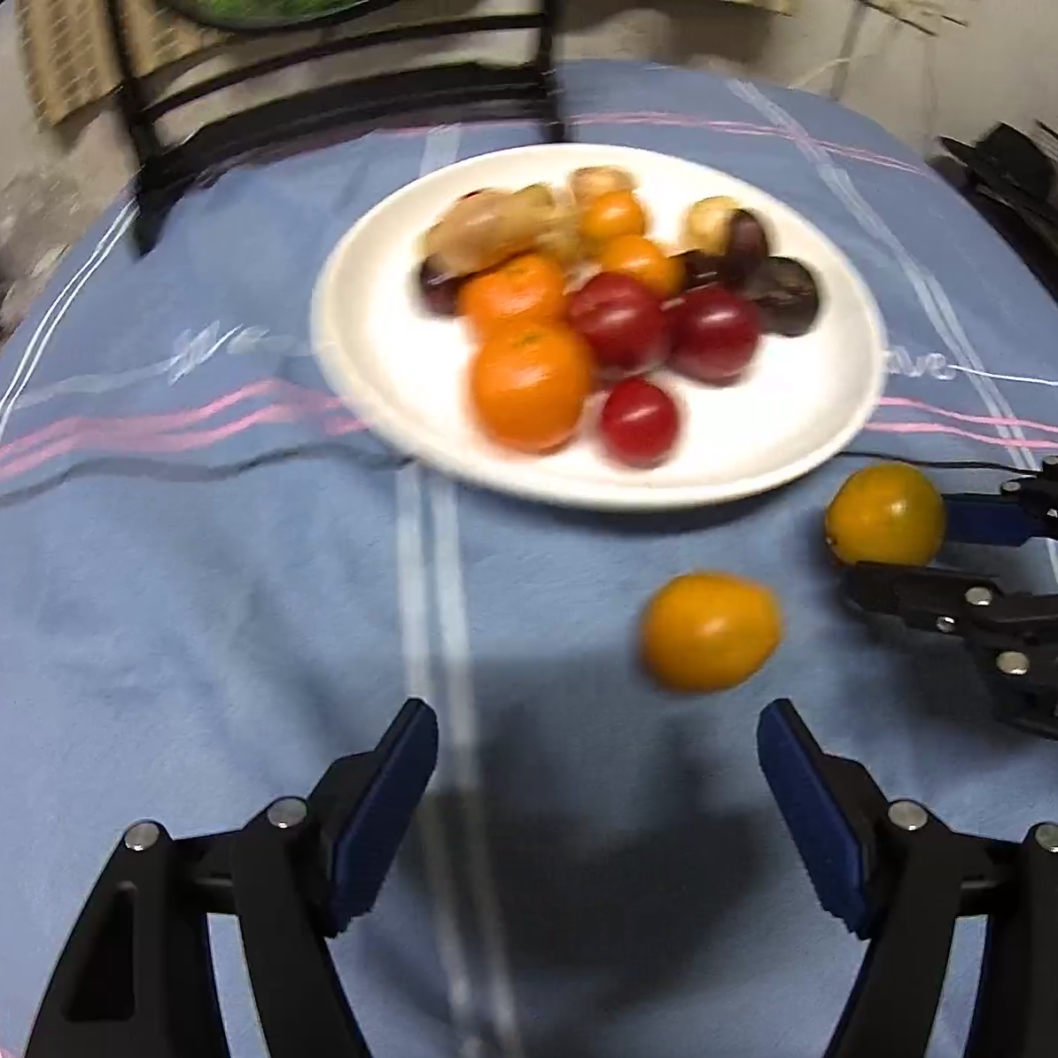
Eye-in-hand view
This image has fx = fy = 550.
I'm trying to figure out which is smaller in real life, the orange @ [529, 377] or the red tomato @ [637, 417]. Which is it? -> The red tomato.
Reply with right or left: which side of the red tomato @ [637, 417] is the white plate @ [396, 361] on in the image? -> Left.
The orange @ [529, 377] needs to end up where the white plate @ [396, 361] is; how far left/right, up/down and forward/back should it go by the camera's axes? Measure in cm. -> Left: 6.1 centimetres, then up: 2.3 centimetres, then forward: 3.6 centimetres.
